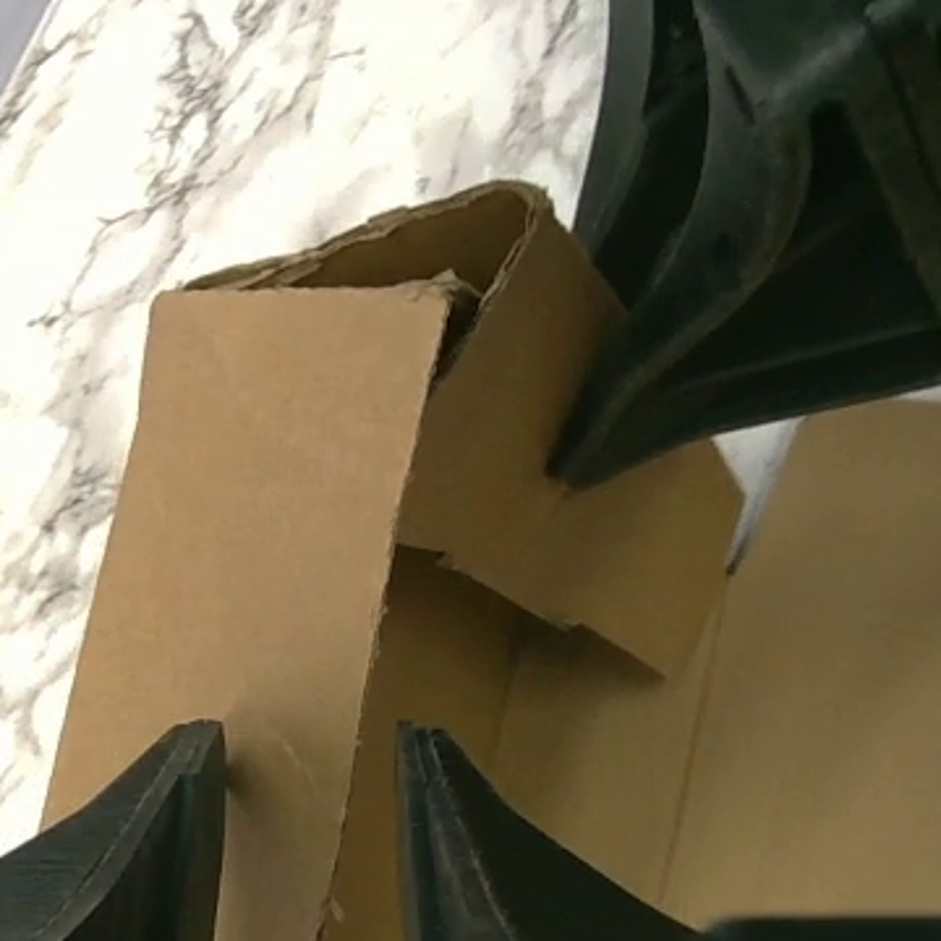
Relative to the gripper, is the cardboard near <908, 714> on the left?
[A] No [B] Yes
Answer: [A] No
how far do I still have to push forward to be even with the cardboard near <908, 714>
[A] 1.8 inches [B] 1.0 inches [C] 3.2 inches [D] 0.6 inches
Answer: [C] 3.2 inches
